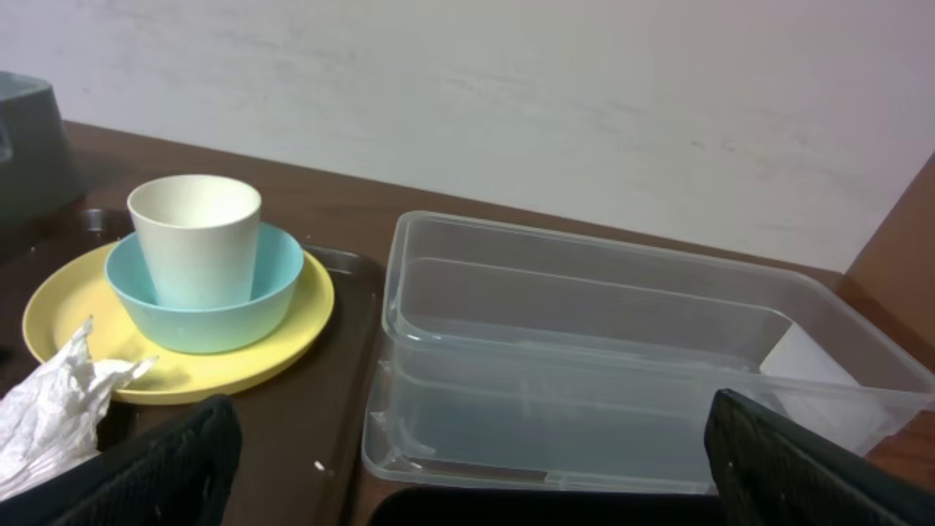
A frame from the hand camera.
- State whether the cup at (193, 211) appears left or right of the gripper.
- Left.
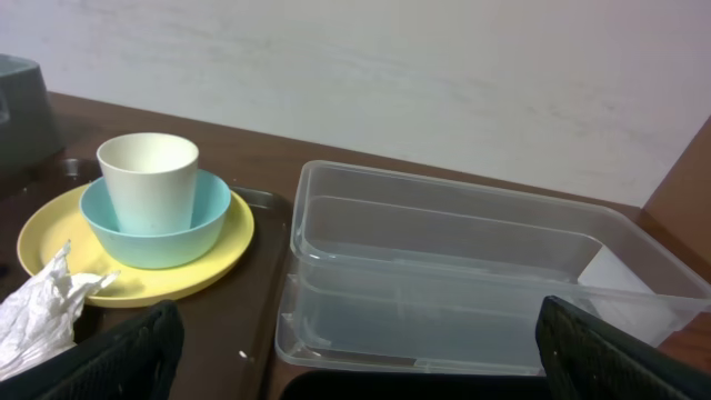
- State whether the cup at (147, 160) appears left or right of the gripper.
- Left.
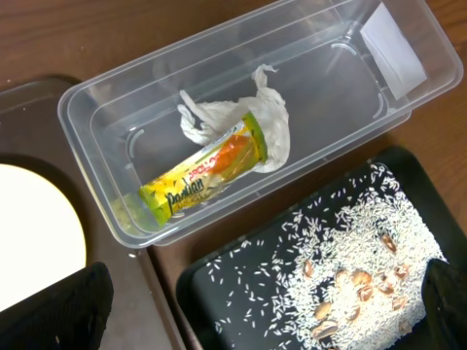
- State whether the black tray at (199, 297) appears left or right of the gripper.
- Left.
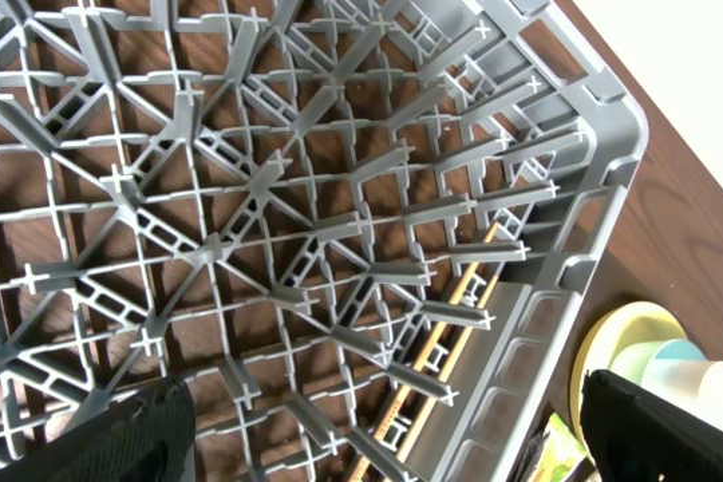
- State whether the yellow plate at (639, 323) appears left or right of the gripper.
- Right.
